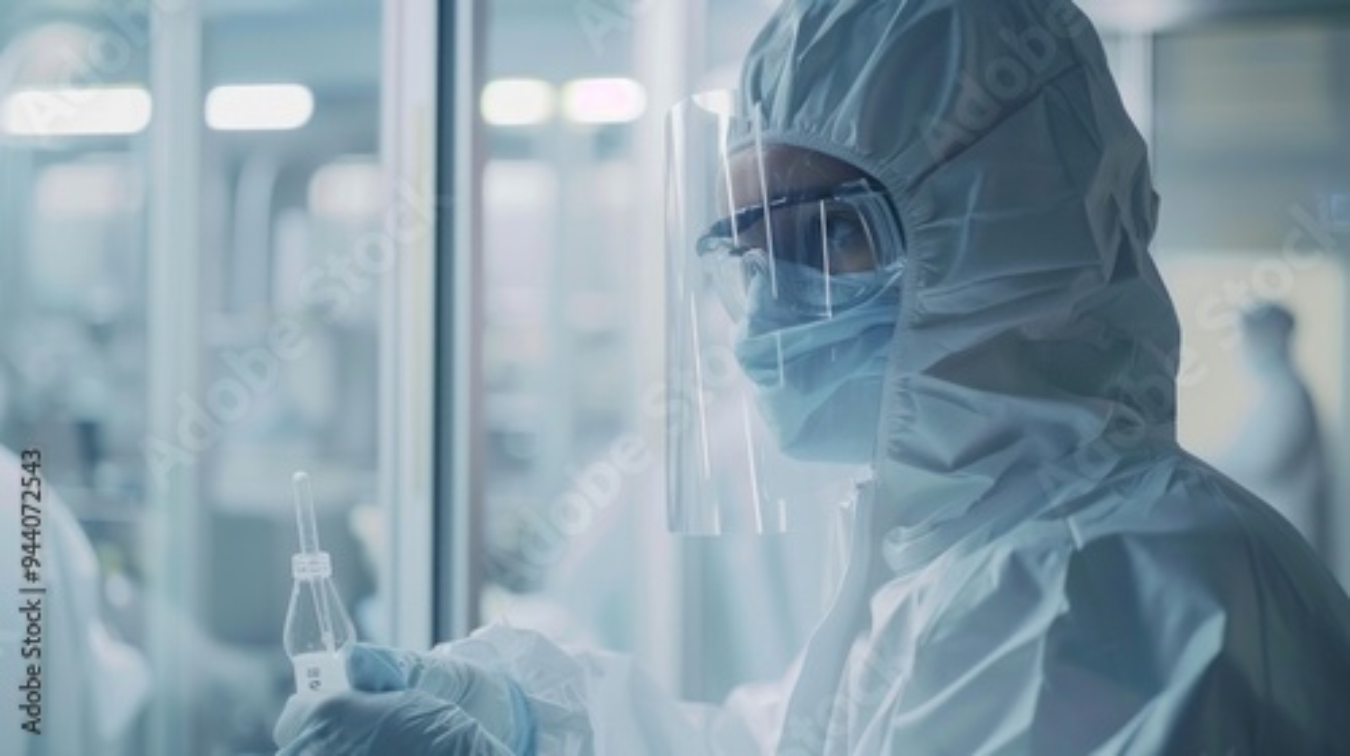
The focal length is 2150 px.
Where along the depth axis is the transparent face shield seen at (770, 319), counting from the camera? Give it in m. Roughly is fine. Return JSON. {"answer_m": 1.18}
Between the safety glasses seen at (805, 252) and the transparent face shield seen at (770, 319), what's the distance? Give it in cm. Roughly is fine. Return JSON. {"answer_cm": 4}
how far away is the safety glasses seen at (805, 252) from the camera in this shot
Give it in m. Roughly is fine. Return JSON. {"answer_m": 1.17}
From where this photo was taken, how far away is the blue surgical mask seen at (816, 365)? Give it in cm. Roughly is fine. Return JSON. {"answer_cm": 118}
